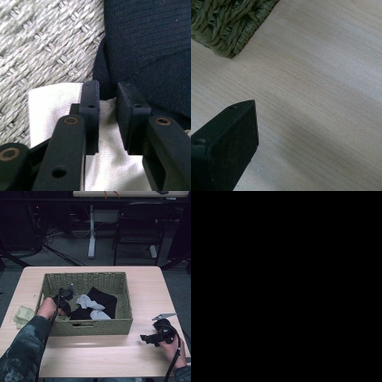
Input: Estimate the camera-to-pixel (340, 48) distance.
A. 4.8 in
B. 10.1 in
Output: A.
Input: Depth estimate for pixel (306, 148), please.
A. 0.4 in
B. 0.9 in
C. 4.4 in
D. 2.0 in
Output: C.
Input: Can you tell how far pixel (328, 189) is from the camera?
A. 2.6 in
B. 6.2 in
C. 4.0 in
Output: C.
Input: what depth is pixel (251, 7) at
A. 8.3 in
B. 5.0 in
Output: B.
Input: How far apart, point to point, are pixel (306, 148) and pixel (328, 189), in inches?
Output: 0.9 in
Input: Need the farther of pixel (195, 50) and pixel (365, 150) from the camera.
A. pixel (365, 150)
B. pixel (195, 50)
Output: B.
